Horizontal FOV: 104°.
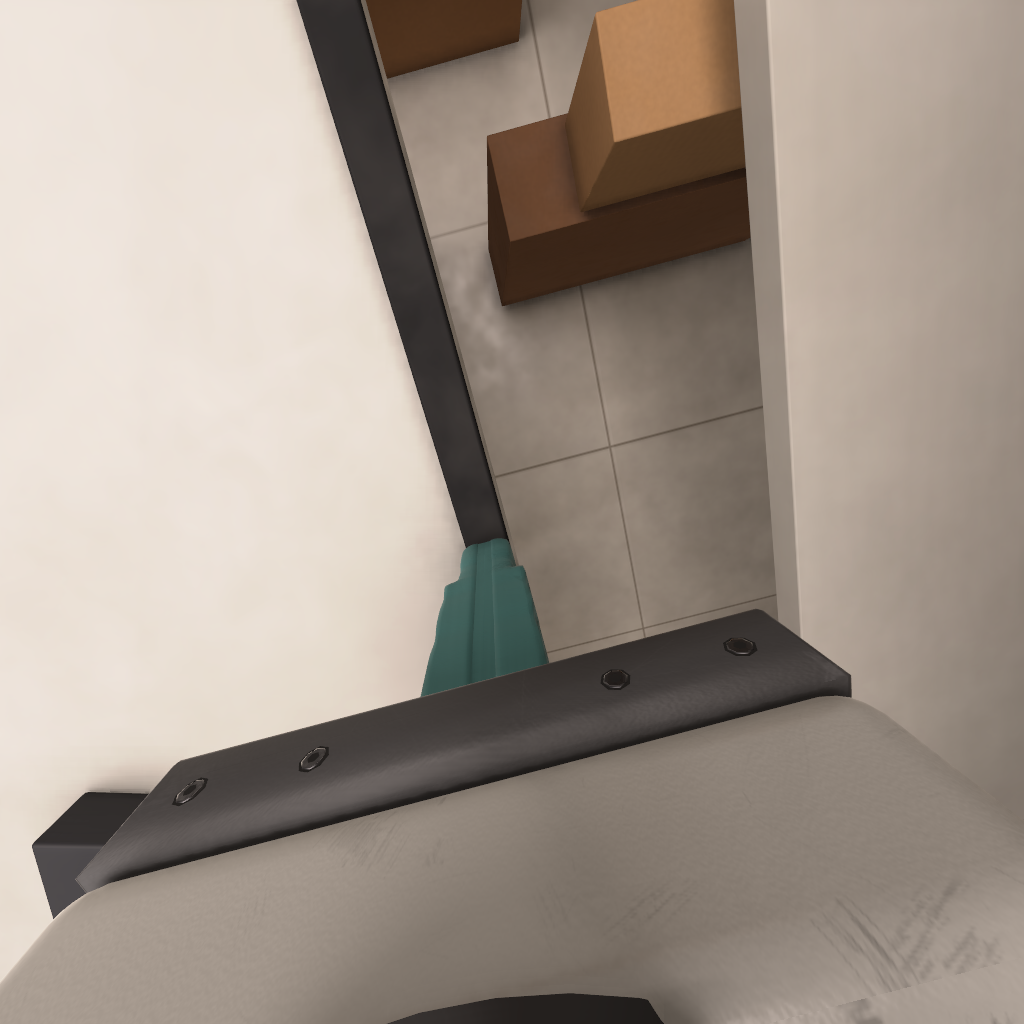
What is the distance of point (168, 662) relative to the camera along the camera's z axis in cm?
19.9

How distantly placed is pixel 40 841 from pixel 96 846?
0.086ft

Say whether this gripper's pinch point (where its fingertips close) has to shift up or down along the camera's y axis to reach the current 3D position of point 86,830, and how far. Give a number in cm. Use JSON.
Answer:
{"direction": "down", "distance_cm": 13.4}

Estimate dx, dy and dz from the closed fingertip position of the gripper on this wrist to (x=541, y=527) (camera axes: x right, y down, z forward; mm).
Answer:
(81, 13, 789)

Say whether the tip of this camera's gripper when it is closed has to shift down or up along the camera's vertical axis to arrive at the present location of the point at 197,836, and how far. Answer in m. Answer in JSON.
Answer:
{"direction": "down", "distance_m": 0.021}

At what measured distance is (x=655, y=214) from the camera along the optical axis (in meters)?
0.527

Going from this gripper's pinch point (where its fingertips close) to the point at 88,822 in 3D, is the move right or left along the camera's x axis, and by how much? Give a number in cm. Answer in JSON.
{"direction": "left", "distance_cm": 20.6}

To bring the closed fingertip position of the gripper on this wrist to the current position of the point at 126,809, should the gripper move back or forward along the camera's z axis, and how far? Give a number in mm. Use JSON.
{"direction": "forward", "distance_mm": 26}

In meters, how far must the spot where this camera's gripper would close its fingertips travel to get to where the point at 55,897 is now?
0.278

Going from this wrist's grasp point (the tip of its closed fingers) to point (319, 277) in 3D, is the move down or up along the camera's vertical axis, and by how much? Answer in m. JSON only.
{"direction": "up", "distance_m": 0.117}

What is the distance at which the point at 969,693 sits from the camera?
431 millimetres

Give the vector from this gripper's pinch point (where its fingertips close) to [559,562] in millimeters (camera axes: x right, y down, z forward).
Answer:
(129, 102, 816)

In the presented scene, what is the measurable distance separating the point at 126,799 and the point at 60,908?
5.3 centimetres

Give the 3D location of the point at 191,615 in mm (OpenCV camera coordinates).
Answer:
(-155, 50, 193)

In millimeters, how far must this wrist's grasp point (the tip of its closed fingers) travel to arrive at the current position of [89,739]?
233

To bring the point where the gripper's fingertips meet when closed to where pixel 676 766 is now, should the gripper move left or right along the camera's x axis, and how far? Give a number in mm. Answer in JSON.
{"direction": "right", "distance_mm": 29}

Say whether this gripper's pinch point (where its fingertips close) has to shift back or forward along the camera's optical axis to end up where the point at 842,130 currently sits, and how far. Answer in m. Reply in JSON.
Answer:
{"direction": "forward", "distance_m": 0.100}

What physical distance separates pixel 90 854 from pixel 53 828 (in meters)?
0.025

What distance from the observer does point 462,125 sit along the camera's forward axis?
746mm

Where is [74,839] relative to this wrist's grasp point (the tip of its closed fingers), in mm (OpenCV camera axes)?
(-204, 135, 11)
